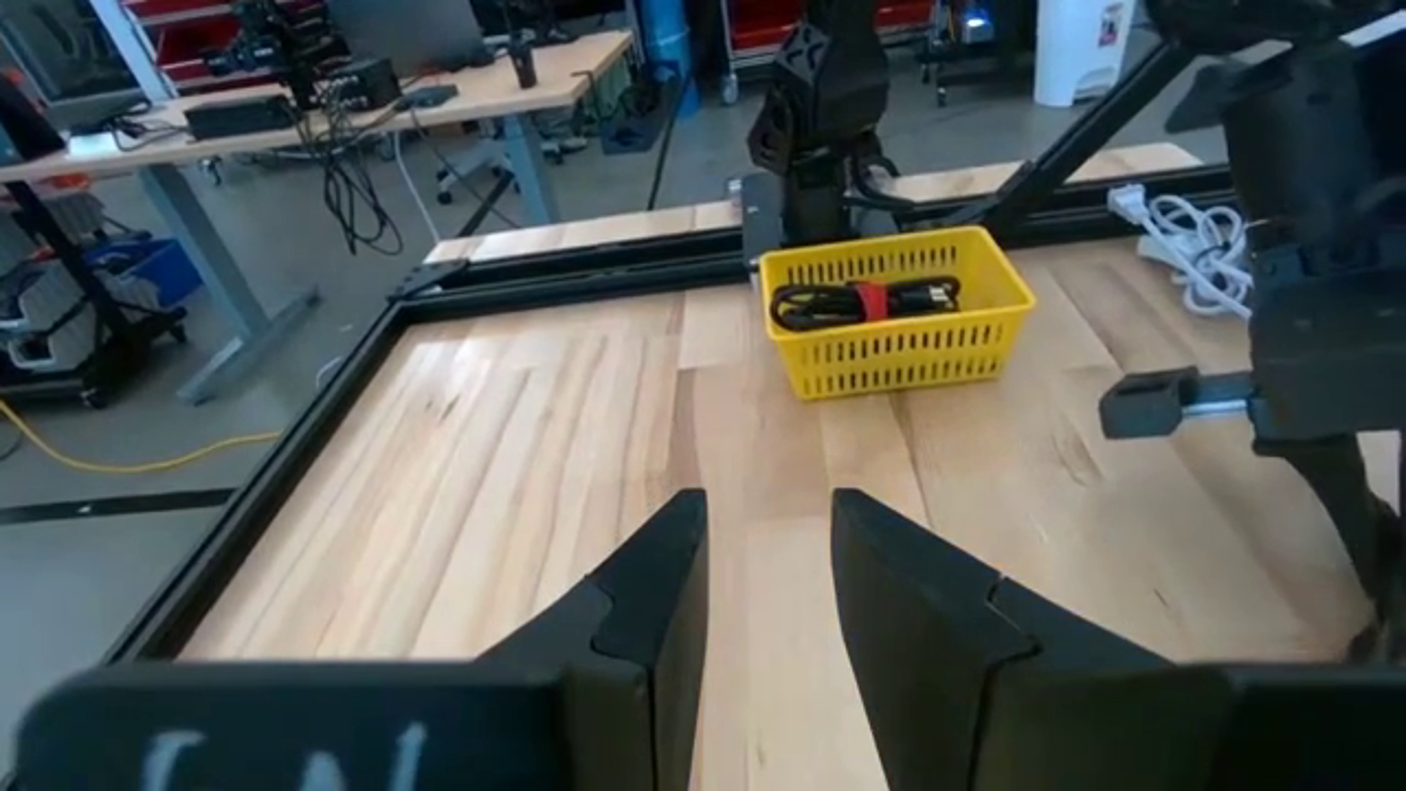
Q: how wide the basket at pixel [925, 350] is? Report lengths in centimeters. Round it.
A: 15 cm
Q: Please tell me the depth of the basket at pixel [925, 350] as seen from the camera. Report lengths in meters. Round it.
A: 0.42 m
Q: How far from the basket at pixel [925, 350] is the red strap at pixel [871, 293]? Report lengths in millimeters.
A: 48 mm
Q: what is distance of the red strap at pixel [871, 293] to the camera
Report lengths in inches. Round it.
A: 17 in
